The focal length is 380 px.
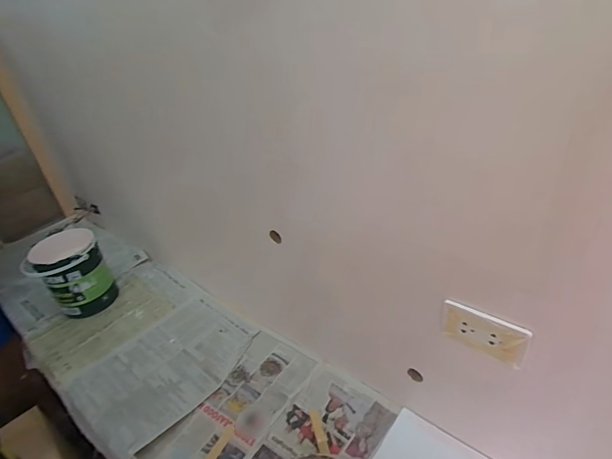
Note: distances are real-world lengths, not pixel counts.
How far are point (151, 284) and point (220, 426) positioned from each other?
521 millimetres

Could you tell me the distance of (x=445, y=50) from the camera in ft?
1.97

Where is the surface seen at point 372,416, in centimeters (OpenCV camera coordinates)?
(13.7, 38.5, 78.1)

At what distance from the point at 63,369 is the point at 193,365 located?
0.32 meters

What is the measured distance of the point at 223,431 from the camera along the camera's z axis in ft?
2.58

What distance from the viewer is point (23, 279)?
1159 mm

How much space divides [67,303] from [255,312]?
1.681ft

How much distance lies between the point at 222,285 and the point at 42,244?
0.48 m

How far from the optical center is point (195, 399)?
840 millimetres

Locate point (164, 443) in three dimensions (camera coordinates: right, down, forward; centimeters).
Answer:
(-28.6, 43.3, 76.6)

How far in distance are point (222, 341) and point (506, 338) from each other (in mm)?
670

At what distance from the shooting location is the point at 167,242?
1.45 m

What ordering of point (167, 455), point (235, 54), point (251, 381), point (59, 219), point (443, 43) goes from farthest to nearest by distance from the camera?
point (235, 54) > point (59, 219) > point (251, 381) > point (167, 455) > point (443, 43)

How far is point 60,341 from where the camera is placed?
99.6cm

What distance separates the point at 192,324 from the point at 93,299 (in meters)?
0.30

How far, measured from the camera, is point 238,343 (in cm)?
96.3

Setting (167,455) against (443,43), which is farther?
(167,455)

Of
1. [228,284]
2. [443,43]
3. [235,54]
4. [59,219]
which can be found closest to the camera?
[443,43]

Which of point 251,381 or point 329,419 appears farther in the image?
point 251,381

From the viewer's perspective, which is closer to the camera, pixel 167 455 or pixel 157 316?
pixel 167 455

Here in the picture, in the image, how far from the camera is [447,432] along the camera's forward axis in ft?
2.44

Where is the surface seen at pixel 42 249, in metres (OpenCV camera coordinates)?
(-0.694, 0.054, 0.999)

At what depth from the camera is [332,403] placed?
82.0 centimetres
